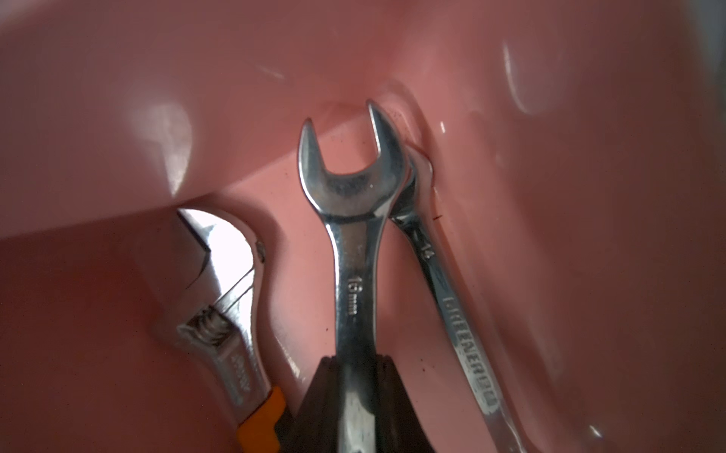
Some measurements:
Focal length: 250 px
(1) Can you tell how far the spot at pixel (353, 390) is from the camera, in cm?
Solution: About 7.1cm.
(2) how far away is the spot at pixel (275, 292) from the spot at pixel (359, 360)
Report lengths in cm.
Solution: About 5.6cm.
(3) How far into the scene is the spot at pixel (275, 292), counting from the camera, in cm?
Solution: About 11.4cm.
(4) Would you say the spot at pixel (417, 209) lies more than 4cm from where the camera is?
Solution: Yes.
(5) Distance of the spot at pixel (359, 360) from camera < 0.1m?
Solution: Yes.
